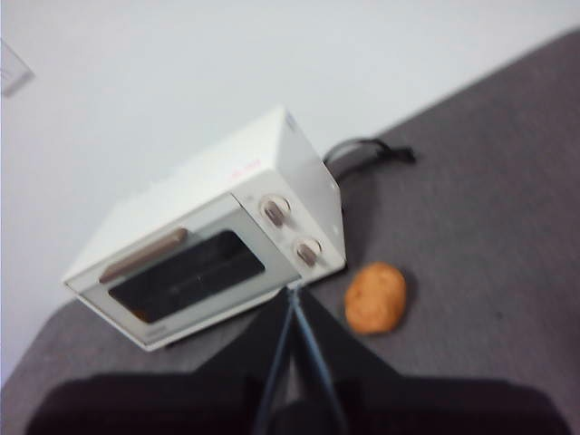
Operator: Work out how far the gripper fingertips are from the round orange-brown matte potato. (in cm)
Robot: The distance from the fingertips to the round orange-brown matte potato is 31.9 cm.
